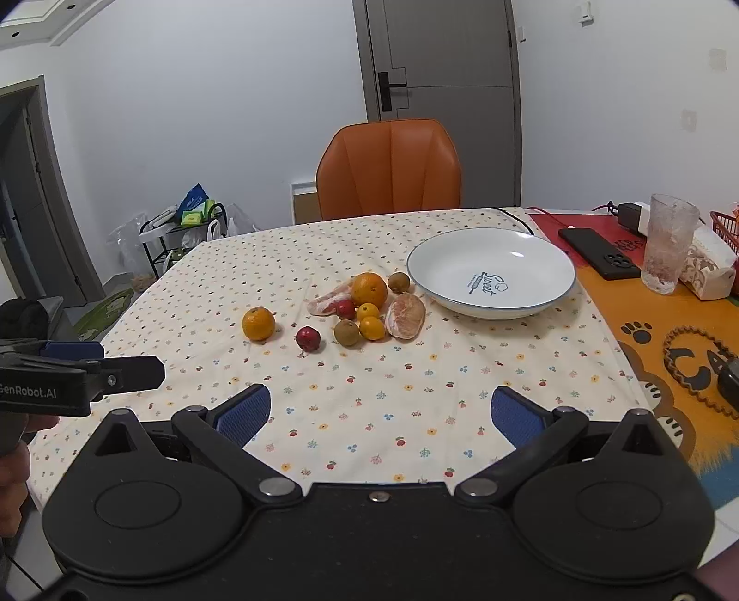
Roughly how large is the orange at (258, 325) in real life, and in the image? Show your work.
Physical span ≈ 3.9 cm
Opposite edges: (255, 307), (261, 340)
Apparent span = √((261 − 255)² + (340 − 307)²) = 34 px
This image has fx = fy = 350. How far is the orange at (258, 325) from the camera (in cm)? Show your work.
Distance from the camera = focal length × physical span / apparent span = 350 × 3.9 / 34 = 40.1 cm
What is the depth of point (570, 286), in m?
0.336
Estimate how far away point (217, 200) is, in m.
2.050
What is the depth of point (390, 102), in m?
1.710
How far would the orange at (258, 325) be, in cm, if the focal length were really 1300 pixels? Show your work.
Distance from the camera = focal length × physical span / apparent span = 1300 × 3.9 / 34 = 149.1 cm
